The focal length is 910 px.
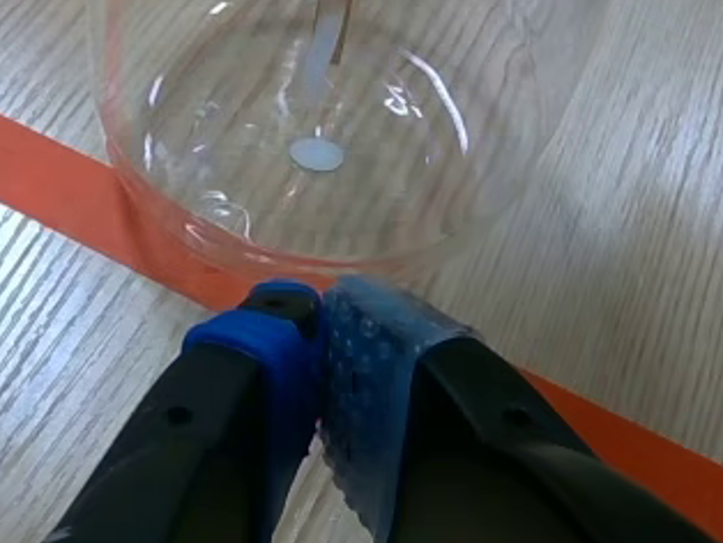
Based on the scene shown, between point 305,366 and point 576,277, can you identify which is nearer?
point 305,366

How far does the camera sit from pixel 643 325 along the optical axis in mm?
201

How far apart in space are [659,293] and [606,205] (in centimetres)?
2.4

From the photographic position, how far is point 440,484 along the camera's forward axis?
98 mm

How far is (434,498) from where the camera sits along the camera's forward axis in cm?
10.0

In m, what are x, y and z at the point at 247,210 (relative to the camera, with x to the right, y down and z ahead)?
(-0.025, -0.013, 0.199)

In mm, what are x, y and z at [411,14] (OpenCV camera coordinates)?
(12, -66, 235)

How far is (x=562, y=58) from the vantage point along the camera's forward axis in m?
0.237

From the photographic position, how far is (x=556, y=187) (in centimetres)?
21.5

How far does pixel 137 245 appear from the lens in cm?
18.9

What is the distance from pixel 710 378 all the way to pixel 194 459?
0.473ft

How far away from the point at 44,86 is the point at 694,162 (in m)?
0.155

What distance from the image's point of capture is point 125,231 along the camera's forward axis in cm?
19.1

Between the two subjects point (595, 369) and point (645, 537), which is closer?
point (645, 537)

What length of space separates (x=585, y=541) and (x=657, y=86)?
184 mm

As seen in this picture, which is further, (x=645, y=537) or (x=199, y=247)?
(x=199, y=247)

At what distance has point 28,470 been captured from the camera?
16.2cm

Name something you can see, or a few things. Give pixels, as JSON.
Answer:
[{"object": "thin metal strips", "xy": [330, 35]}]
